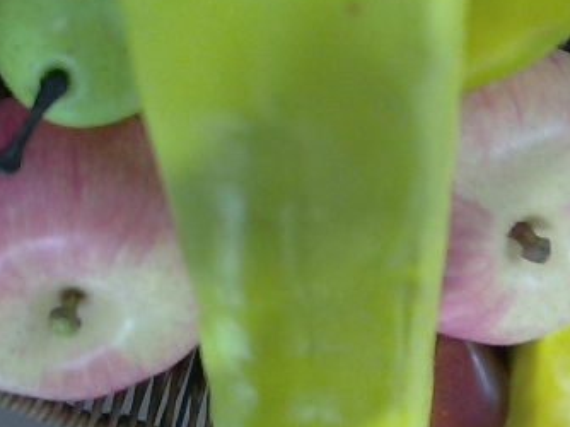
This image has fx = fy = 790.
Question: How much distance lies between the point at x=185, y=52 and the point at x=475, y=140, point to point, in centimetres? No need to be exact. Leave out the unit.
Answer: 9

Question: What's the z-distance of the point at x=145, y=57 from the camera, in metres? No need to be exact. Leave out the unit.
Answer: 0.12

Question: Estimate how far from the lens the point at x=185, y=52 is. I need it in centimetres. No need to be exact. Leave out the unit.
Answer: 11

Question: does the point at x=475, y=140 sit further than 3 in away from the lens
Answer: Yes

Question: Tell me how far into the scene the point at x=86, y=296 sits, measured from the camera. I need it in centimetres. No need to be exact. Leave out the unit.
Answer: 19

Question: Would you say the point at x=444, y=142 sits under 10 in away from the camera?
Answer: Yes

